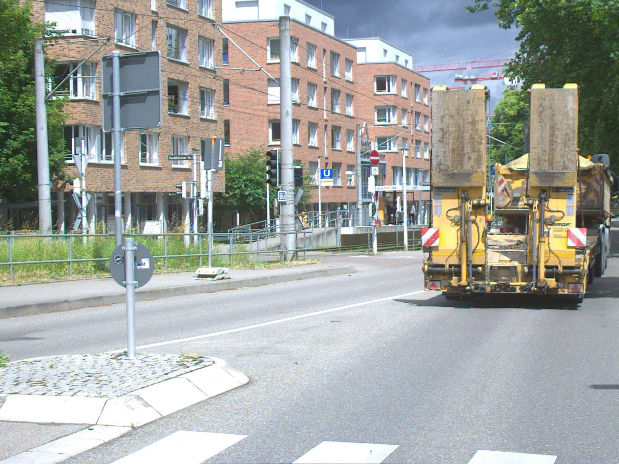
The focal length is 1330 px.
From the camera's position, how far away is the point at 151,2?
63830 millimetres

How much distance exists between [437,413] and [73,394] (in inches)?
109

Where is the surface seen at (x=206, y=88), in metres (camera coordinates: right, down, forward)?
(-5.50, -7.62, 70.93)

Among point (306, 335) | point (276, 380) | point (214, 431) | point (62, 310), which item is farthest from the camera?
point (62, 310)

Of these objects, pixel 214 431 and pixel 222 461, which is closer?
pixel 222 461

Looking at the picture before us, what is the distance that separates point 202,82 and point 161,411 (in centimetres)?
6176

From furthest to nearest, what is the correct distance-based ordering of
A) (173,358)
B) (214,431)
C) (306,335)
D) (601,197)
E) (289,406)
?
1. (601,197)
2. (306,335)
3. (173,358)
4. (289,406)
5. (214,431)

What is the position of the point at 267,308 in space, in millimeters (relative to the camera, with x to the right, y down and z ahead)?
(-667, 1190, 20810)

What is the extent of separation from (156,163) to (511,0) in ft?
69.7

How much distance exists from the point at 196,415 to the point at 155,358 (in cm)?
390

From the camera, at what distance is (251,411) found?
10234 mm

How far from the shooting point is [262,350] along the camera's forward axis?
14753mm

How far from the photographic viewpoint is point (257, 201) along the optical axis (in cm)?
7812

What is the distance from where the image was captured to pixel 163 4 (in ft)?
216

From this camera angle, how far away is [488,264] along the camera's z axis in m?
20.5

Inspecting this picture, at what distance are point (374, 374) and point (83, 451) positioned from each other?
4.82 metres

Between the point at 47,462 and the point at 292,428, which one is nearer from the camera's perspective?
the point at 47,462

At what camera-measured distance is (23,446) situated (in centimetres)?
855

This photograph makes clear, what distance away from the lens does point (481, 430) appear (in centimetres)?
944

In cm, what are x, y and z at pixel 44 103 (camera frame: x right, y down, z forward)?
(-1038, -500, 5187)

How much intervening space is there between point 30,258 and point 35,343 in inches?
421

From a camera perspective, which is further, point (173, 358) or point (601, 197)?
point (601, 197)

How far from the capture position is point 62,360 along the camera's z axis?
13366mm
